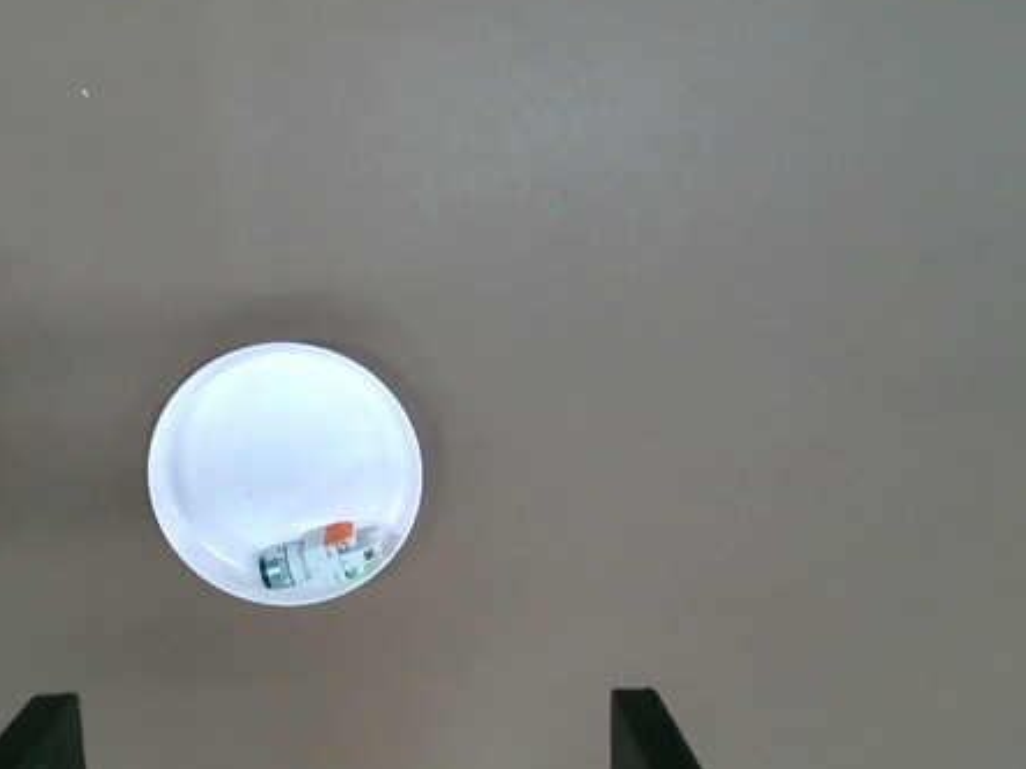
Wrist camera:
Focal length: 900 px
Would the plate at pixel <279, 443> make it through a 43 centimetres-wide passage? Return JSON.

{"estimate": true}

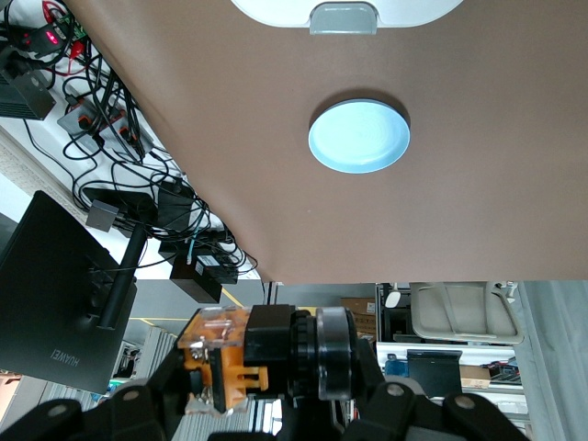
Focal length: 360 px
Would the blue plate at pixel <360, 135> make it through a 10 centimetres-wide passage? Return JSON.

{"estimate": false}

